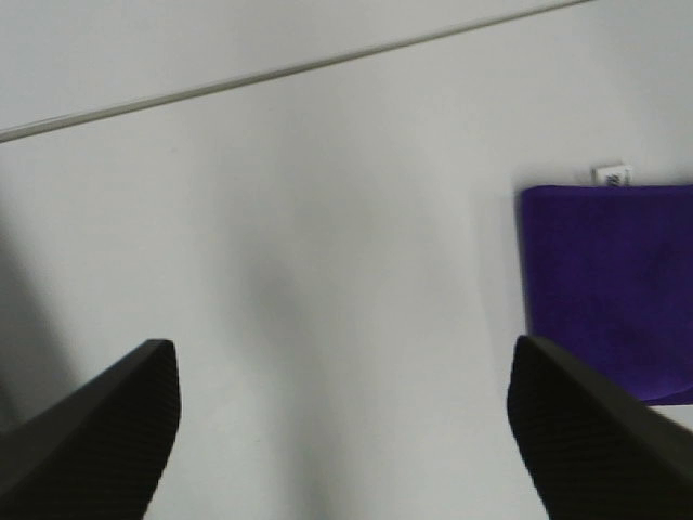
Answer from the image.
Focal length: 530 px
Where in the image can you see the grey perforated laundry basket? Not found
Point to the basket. No basket visible
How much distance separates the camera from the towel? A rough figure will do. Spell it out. Three hundred sixty millimetres
